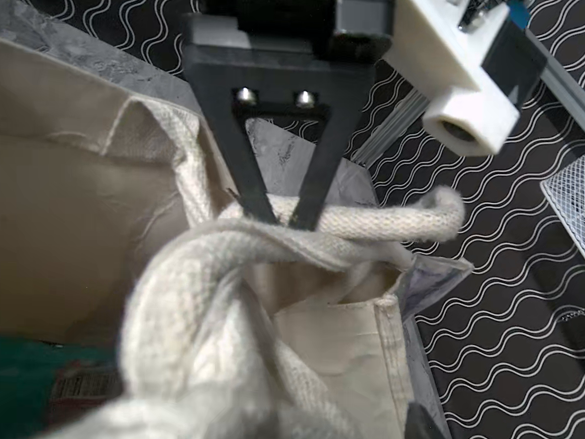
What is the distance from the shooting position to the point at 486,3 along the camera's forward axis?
0.132 m

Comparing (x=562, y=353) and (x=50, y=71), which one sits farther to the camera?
(x=562, y=353)

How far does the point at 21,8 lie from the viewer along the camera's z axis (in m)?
0.496

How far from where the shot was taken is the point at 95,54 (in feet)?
1.702

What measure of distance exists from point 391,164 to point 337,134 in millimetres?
709

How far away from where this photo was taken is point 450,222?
139 mm

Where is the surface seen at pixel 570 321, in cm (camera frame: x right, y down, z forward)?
(39.4, 13.6, 42.3)

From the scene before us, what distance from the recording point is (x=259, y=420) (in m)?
0.077

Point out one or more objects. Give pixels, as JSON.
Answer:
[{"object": "loose twist", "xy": [207, 337]}]

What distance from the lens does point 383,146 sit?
0.814 m

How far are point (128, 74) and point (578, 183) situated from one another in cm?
60.7

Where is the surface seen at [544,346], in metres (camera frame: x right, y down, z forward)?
(0.370, 0.176, 0.442)

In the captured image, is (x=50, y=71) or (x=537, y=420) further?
(x=537, y=420)

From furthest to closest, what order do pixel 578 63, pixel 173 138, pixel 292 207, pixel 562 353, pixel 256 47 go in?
1. pixel 578 63
2. pixel 562 353
3. pixel 173 138
4. pixel 292 207
5. pixel 256 47

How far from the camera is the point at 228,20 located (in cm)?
11.9

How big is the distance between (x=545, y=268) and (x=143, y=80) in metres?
0.665

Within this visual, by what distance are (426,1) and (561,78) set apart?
0.518m

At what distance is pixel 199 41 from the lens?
0.390 feet
